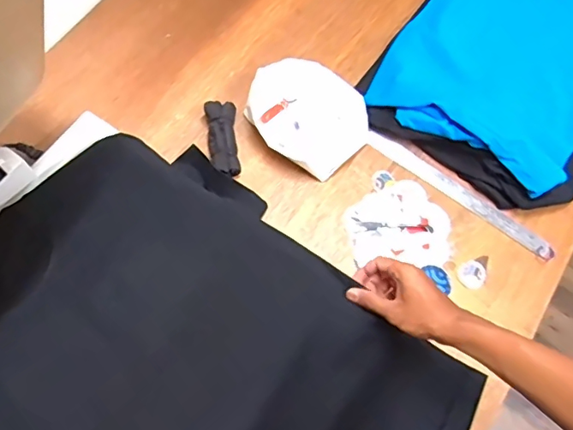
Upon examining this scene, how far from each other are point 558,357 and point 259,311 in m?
0.328

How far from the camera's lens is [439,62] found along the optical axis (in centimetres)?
83.8

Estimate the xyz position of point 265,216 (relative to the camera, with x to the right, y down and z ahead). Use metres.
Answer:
(-0.033, 0.002, 0.767)

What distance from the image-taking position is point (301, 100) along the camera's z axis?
2.721ft

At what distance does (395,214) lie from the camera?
781 millimetres

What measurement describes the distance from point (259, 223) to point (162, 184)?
138mm

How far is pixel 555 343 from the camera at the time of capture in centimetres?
157.7

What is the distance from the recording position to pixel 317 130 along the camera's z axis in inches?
32.52

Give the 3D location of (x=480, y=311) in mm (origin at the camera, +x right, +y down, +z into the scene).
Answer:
(284, 141, 746)

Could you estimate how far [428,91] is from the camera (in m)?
0.790

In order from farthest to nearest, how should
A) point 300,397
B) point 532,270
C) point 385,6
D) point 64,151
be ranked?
point 385,6 → point 532,270 → point 64,151 → point 300,397

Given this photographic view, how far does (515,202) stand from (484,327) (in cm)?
32.4

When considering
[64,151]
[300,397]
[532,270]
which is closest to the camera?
[300,397]

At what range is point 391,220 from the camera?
0.777 m

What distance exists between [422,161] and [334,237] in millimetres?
197

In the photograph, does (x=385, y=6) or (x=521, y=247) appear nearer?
(x=521, y=247)

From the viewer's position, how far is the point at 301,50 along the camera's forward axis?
88.3 centimetres

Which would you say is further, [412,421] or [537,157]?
[537,157]

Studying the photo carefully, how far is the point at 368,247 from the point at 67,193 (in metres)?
0.434

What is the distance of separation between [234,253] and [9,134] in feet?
1.484

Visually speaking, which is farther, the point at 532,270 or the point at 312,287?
the point at 532,270

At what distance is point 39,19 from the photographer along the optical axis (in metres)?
0.504

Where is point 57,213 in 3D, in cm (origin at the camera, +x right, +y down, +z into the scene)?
(-29.2, -0.2, 62.5)
